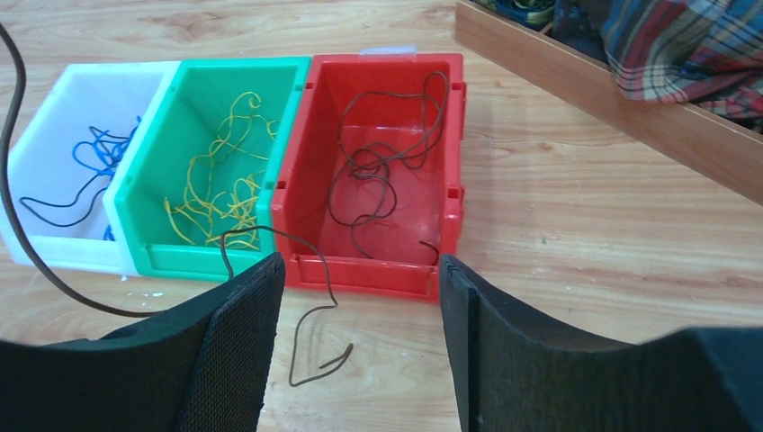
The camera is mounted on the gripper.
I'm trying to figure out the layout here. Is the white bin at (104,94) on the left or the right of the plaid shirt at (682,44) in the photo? Left
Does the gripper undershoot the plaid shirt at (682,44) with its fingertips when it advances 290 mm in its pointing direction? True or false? False
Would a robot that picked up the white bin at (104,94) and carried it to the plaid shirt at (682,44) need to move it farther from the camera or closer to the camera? Closer
